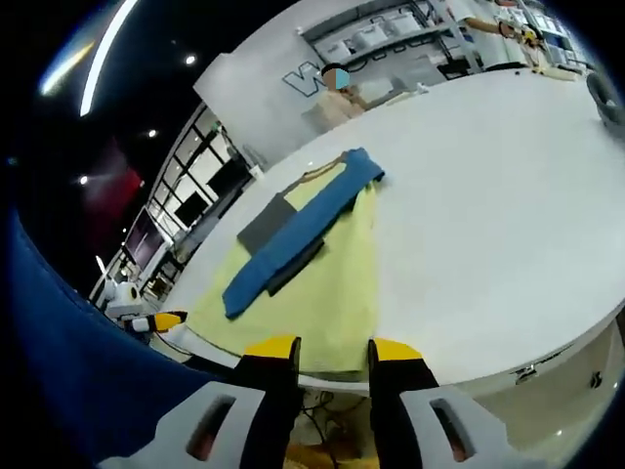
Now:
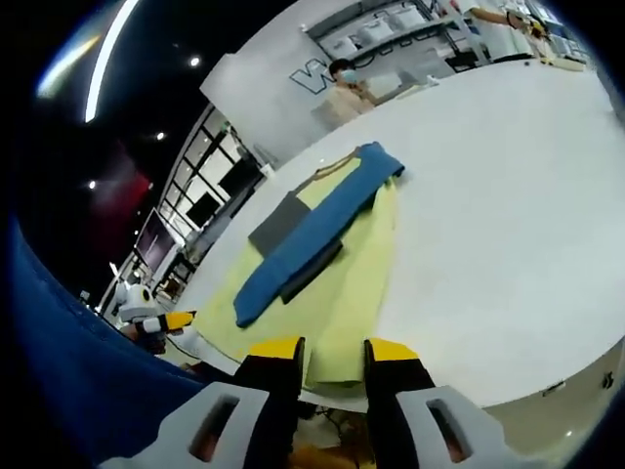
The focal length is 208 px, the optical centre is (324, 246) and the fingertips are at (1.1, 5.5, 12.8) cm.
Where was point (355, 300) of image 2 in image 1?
[339, 295]
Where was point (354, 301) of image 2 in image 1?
[337, 296]
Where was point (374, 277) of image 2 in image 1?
[353, 274]
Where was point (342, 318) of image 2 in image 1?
[327, 311]
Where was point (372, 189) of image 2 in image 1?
[353, 192]
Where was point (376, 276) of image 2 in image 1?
[355, 273]
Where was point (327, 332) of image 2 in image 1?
[313, 325]
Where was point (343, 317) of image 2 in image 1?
[328, 311]
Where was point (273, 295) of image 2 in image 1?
[260, 289]
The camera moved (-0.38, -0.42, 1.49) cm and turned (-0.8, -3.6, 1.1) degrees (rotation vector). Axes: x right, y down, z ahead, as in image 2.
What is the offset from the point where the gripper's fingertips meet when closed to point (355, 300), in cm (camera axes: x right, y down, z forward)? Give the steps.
Match in image 1: (339, 295)
Lens distortion: small
Corrected for the turn = (339, 295) rotated by (0.8, 3.6, -1.1) degrees = (353, 292)
Disparity in y = 292 - 300 = -8 px, too small to triangulate
Depth ≈ 14.8 cm
Right of the camera ≈ 2.3 cm
Down from the camera ≈ 4.0 cm
From the fingertips = (right, down, depth) - fingertips = (2.3, 4.0, 14.8) - (1.1, 5.5, 12.8) = (1.2, -1.5, 2.0) cm
Between the fingers? no
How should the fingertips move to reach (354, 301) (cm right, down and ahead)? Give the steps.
Match in image 1: (337, 296)
Lens distortion: small
Corrected for the turn = (337, 296) rotated by (0.8, 3.6, -1.1) degrees = (351, 293)
Disparity in y = 293 - 301 = -8 px, too small to triangulate
Depth ≈ 14.8 cm
Right of the camera ≈ 2.1 cm
Down from the camera ≈ 4.1 cm
From the fingertips = (right, down, depth) - fingertips = (2.1, 4.1, 14.8) - (1.1, 5.5, 12.8) = (1.0, -1.4, 2.0) cm
Between the fingers? no
